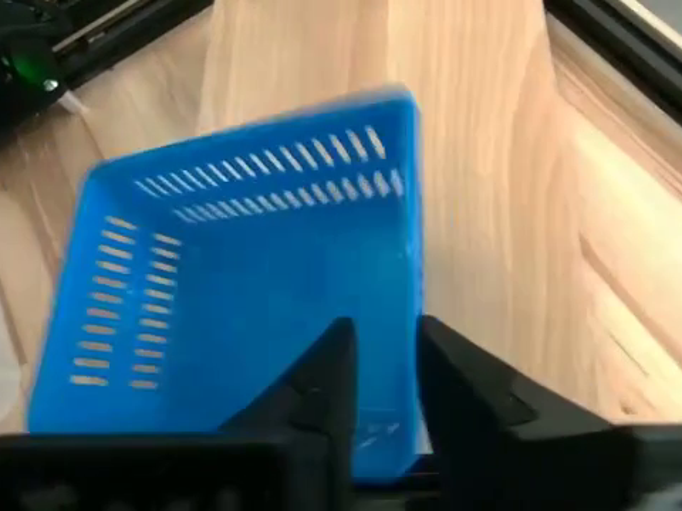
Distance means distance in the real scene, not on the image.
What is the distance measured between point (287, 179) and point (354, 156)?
0.104 feet

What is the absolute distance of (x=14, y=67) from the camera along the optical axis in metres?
0.326

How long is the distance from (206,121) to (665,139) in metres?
0.265

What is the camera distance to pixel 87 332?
18.4 centimetres

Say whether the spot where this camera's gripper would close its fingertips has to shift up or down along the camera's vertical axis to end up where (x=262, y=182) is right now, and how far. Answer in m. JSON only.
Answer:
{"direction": "up", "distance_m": 0.050}

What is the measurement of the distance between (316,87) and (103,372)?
0.182 meters

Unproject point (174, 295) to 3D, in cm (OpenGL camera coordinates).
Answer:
(-7.9, -1.9, -21.9)

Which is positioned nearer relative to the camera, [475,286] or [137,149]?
[475,286]

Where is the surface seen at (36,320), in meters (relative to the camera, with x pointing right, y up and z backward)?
(-0.195, -0.041, -0.296)

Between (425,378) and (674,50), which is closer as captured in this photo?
(425,378)

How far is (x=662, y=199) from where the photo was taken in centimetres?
25.0

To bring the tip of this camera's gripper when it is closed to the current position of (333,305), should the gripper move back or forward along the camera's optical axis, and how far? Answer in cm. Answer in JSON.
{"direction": "forward", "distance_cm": 8.5}

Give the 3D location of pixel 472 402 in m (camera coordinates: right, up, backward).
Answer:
(0.020, -0.022, -0.070)

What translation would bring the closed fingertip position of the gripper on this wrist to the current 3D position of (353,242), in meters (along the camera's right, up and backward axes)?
(-0.007, 0.024, -0.092)

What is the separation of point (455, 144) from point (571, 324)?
0.104 meters

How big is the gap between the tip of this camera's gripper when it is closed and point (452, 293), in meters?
0.112

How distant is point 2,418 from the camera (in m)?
0.278

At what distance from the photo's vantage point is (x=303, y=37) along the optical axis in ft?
0.908

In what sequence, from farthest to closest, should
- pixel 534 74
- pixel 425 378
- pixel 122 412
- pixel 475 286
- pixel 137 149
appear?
1. pixel 137 149
2. pixel 534 74
3. pixel 475 286
4. pixel 122 412
5. pixel 425 378

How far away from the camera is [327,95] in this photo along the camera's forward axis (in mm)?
260

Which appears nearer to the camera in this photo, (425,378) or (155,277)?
(425,378)

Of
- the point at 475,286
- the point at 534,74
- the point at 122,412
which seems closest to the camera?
the point at 122,412

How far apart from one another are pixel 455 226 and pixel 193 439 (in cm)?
20.2

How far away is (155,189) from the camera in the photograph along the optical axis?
0.657 feet

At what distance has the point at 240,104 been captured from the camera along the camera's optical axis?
0.268 m

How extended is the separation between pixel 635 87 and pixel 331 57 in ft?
0.604

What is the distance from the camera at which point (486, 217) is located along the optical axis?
222 millimetres
